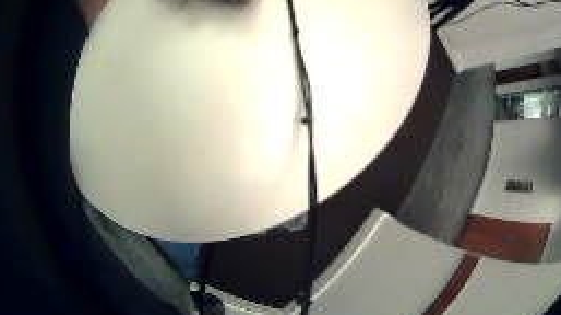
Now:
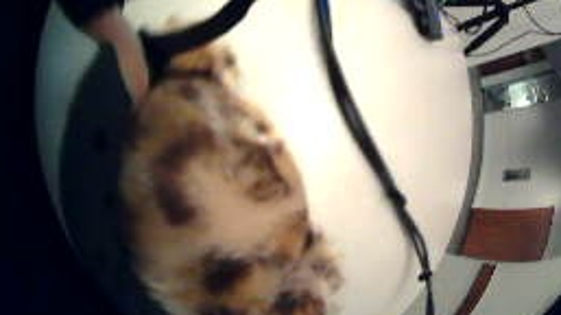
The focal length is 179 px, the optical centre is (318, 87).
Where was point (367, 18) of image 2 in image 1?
out of view
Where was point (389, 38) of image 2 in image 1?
out of view
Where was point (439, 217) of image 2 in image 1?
[383, 112]
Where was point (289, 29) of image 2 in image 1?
out of view
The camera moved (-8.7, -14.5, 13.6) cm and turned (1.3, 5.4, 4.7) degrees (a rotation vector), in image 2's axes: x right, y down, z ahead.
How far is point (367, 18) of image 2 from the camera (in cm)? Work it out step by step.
Same point in image 1: out of view, so can't triangulate
Estimated depth ≈ 16.4 cm
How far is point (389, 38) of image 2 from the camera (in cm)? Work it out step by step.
Same point in image 1: out of view, so can't triangulate
Estimated depth ≈ 17.4 cm
